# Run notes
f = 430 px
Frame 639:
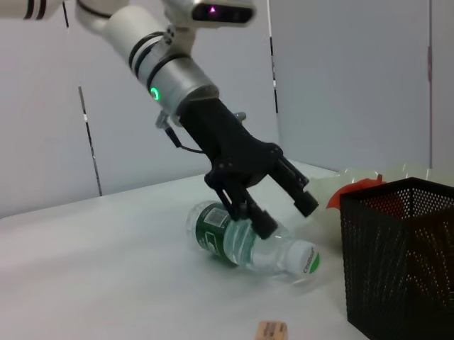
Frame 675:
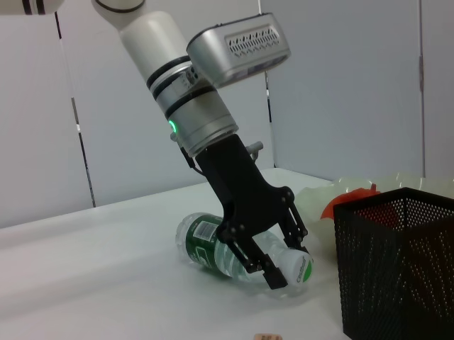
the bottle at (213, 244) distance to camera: 45.6 cm
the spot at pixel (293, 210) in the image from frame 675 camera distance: 40.9 cm
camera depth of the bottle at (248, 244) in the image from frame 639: 43.9 cm
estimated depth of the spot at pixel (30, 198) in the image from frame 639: 81.4 cm
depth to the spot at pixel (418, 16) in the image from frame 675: 57.8 cm
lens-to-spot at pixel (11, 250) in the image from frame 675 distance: 65.2 cm
